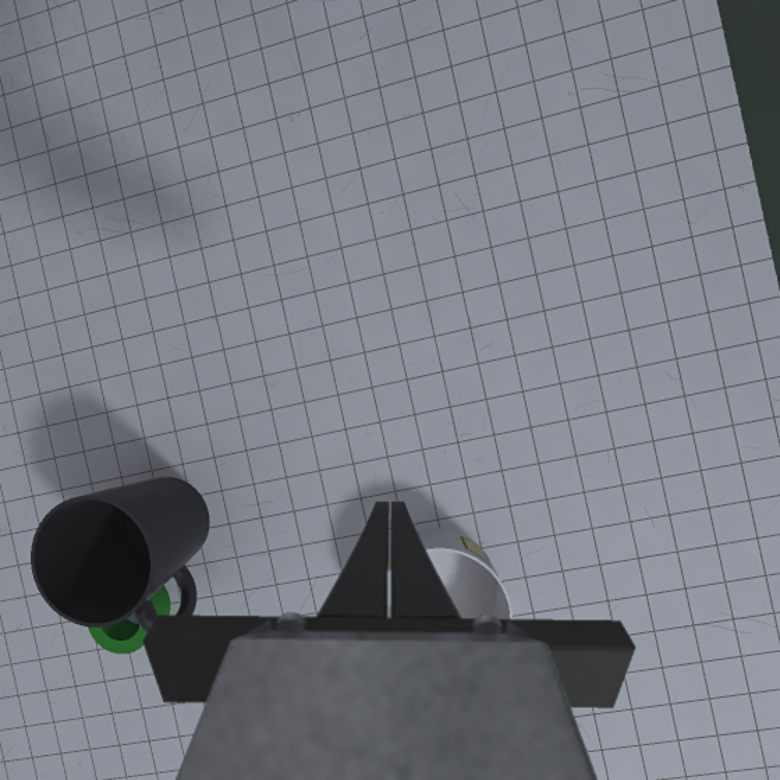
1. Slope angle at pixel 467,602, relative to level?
0 deg
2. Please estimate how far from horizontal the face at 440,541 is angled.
87 deg
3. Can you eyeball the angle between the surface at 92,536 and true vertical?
5 deg
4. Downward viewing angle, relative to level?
85 deg
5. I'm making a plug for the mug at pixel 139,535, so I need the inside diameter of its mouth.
2.9 inches
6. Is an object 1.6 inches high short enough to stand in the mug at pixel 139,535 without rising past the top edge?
yes
